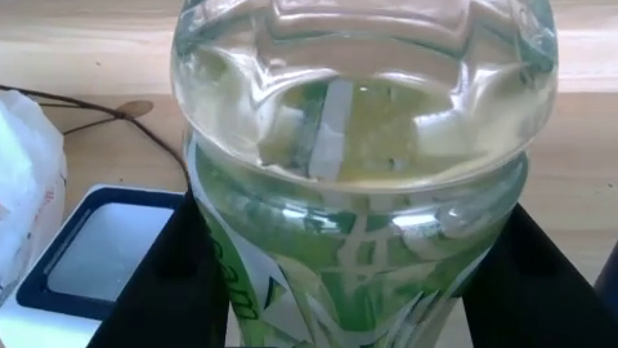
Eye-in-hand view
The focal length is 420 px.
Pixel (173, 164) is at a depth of 16.8 in.
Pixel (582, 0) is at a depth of 16.2 in.
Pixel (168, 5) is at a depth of 18.8 in.
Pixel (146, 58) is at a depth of 20.5 in.
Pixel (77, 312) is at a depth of 8.7 in.
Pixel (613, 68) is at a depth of 17.8 in.
